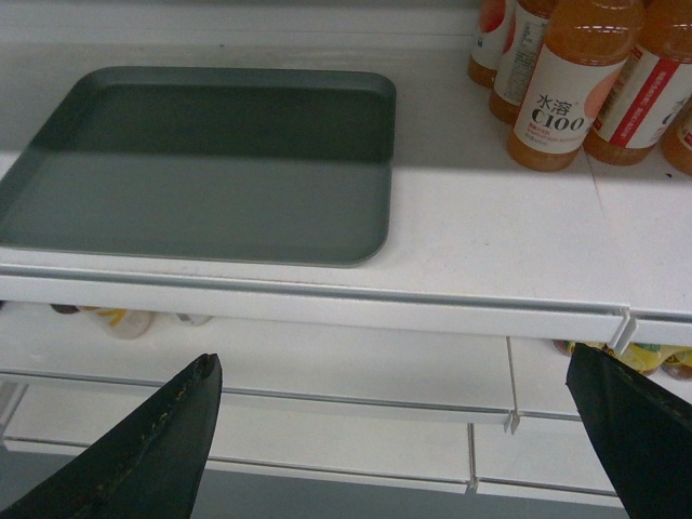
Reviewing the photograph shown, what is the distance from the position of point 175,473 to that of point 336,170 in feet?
1.114

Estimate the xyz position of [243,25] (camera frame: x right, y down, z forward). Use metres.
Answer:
(-0.131, -0.288, 0.512)

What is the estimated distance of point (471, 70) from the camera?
47.0cm

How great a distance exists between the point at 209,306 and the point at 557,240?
28.0 cm

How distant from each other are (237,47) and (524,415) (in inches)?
22.92

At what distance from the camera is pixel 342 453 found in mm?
762

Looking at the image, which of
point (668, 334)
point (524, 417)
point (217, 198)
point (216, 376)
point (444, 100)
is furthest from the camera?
point (524, 417)

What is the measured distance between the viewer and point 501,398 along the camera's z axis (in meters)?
0.564

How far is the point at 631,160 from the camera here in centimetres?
39.1

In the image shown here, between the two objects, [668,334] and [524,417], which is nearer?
[668,334]

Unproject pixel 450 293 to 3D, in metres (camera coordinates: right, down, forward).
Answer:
(0.070, 0.018, 0.318)

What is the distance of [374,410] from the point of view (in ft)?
1.871

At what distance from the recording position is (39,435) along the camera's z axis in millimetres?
804

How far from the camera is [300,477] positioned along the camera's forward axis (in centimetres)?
77.5

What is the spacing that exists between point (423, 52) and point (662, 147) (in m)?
0.270

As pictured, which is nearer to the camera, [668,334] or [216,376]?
[216,376]

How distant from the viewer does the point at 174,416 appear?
0.255ft

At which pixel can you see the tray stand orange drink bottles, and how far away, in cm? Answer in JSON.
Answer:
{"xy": [564, 81], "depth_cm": 32.4}
